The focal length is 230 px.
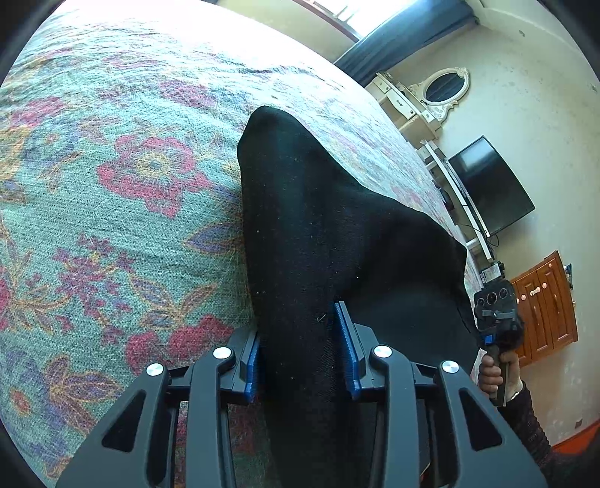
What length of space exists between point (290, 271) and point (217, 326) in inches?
1.94

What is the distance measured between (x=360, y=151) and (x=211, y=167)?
348 mm

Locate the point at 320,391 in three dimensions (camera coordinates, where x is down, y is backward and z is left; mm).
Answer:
(64, -91, -9)

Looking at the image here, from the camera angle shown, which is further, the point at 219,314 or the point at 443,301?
the point at 443,301

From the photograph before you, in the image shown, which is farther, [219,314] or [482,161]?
[482,161]

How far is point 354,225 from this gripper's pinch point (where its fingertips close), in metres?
0.083

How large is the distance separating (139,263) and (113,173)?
0.066 metres

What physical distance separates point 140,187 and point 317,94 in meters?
0.507

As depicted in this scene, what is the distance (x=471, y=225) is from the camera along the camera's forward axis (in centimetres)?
148.0

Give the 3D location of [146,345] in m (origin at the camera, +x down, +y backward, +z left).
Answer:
(0.044, -0.085, 0.072)

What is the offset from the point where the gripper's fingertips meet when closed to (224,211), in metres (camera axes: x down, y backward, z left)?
(-0.061, -0.019, 0.050)

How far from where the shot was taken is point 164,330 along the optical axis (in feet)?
0.309

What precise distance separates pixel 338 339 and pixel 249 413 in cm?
6.3

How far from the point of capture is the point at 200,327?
0.107 meters

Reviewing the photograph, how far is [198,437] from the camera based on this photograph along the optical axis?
0.129 feet

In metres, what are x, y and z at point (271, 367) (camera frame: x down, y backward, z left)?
(0.051, -0.092, 0.012)

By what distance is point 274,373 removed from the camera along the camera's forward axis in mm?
92

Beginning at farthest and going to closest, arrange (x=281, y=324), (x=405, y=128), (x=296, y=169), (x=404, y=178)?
1. (x=405, y=128)
2. (x=404, y=178)
3. (x=296, y=169)
4. (x=281, y=324)

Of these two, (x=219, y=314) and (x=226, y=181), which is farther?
(x=226, y=181)

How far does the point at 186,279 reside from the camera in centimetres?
11.3

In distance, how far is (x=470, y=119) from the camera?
1.672m

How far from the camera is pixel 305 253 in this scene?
0.125m

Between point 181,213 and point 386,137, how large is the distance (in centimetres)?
76.8

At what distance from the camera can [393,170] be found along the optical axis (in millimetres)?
515

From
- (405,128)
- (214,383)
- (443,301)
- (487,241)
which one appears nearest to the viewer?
(214,383)

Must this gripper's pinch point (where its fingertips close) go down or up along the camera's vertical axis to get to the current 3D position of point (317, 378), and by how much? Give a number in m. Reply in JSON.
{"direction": "down", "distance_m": 0.022}

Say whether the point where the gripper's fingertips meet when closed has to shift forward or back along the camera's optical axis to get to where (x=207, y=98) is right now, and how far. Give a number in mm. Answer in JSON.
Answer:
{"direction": "forward", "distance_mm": 67}
